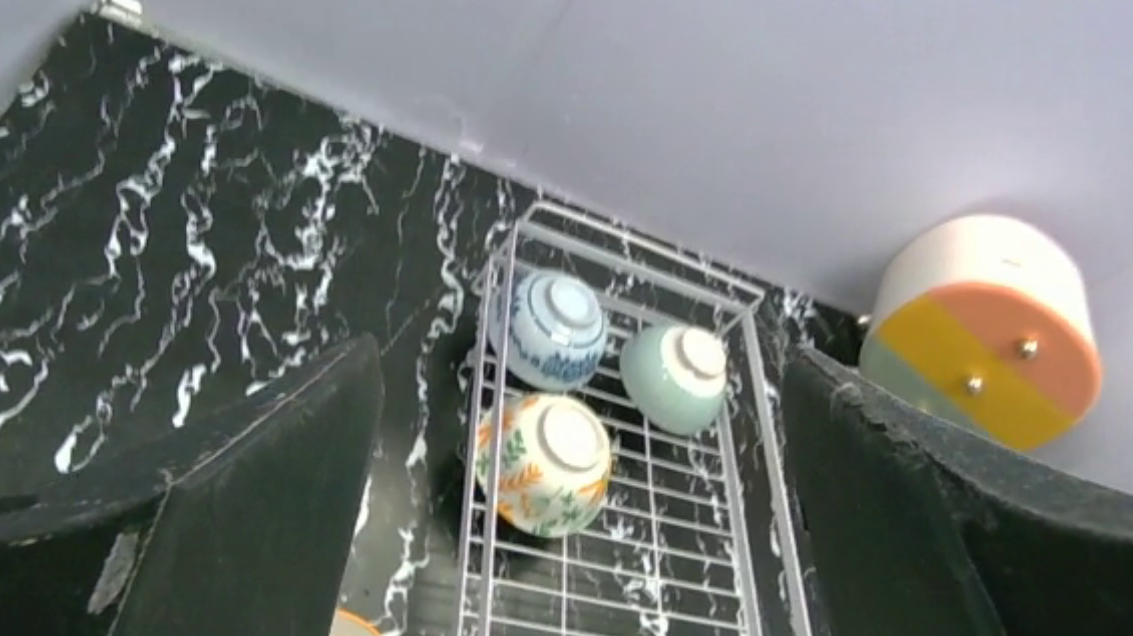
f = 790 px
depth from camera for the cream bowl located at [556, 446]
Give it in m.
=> 0.582 meters
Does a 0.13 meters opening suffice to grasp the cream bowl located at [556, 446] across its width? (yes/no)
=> yes
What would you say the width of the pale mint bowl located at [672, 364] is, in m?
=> 0.094 meters
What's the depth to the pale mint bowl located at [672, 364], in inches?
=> 28.0 inches
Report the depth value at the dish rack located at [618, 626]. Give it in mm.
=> 633 millimeters
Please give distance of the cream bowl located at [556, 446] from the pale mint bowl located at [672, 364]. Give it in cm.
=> 16.8 centimeters
